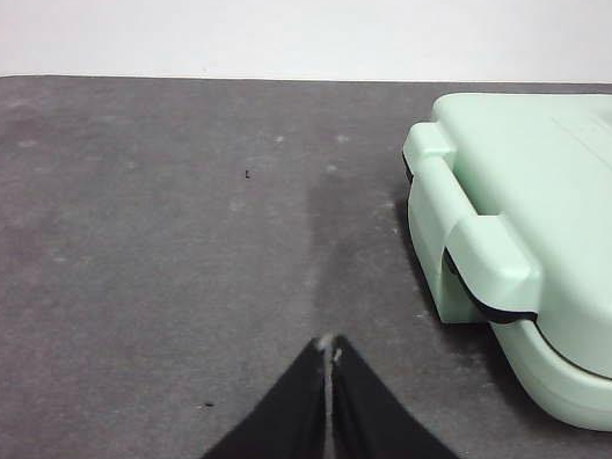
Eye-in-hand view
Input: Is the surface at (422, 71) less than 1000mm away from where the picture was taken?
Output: Yes
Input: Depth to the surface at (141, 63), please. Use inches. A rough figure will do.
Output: 27in
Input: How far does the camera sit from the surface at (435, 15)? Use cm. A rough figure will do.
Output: 66cm
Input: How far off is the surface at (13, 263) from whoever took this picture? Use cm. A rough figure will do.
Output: 35cm
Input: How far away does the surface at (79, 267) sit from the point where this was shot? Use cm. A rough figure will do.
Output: 35cm
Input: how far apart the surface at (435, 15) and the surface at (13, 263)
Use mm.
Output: 557mm
